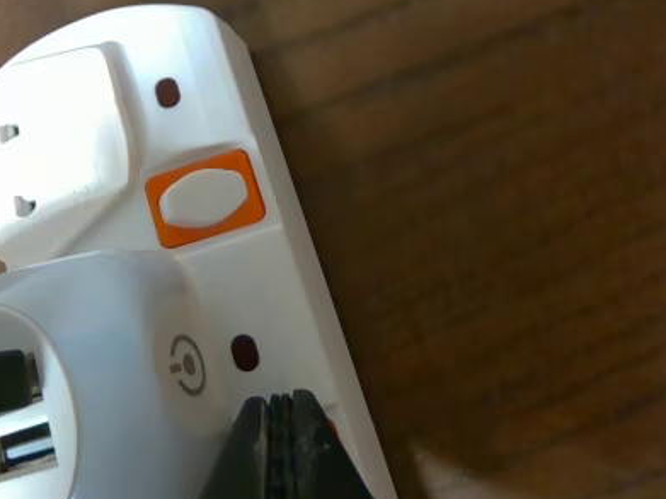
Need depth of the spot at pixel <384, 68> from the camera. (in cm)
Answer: 12 centimetres
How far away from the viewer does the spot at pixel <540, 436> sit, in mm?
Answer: 111 millimetres
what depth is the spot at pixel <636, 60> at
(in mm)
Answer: 109 millimetres
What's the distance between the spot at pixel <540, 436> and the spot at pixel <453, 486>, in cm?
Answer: 2 centimetres
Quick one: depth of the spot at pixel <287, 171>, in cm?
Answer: 12 centimetres
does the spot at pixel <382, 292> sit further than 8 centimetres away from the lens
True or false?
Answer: true
